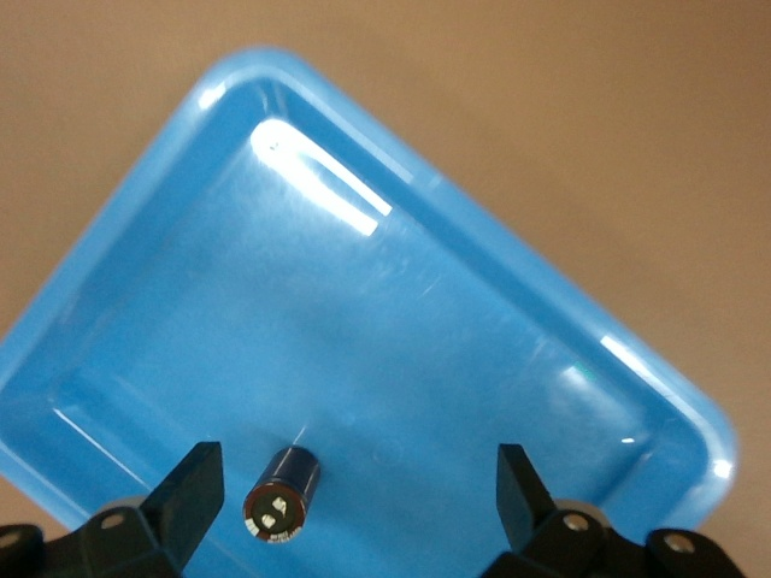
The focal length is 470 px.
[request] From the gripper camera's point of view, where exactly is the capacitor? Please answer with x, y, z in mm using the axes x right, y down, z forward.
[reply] [-53, 101, 222]
